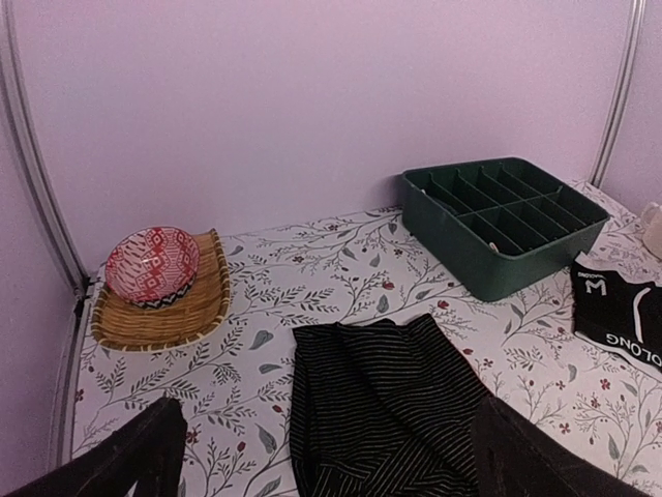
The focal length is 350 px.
How much distance separates the camera from point (96, 159), in inches? Tell me briefly.

The range from the camera to point (96, 159) is 15.2 inches.

Looking at this photo, what's the depth of point (612, 288), in inches? Tell me briefly.

From the lens, point (612, 288) is about 16.3 inches away.

Give me the depth of point (420, 26). Use inches. Tell me briefly.

The distance from the camera to point (420, 26) is 17.1 inches.

what is distance between point (228, 484) and point (96, 159)
Use inches. Tell me briefly.

Point (96, 159) lies at a distance from point (228, 484) of about 16.1 inches.

